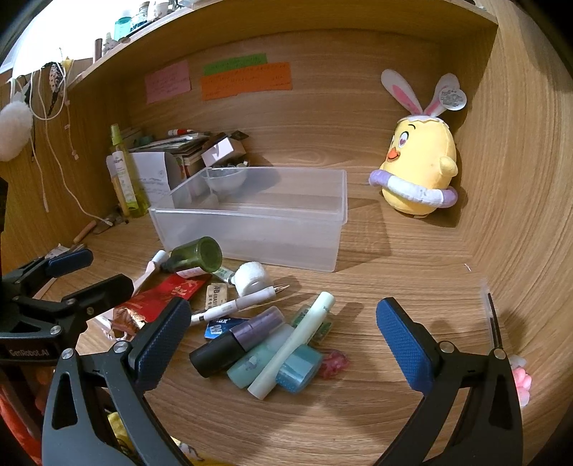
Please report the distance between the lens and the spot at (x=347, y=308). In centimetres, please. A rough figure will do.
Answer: 21 cm
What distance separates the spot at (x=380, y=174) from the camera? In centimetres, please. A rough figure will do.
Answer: 32 cm
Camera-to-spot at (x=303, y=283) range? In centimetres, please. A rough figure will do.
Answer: 25 cm
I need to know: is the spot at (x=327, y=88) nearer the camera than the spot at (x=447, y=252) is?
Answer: No
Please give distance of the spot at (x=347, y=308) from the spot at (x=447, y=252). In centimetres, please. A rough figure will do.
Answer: 19 cm
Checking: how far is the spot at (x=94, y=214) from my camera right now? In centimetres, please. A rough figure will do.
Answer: 40 cm
